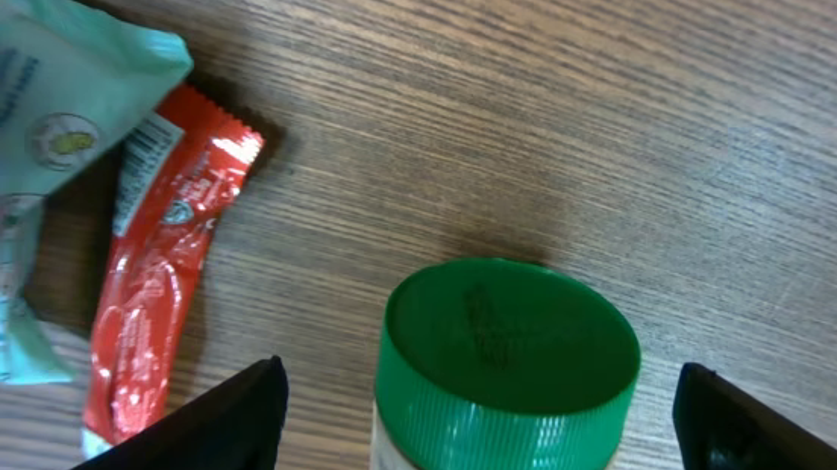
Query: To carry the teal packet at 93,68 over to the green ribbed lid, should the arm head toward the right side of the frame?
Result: yes
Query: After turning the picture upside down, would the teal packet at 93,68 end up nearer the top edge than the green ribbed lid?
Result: no
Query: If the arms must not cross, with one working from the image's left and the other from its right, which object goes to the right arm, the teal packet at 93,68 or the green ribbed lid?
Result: the green ribbed lid
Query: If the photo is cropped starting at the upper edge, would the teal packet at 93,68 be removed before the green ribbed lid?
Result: yes
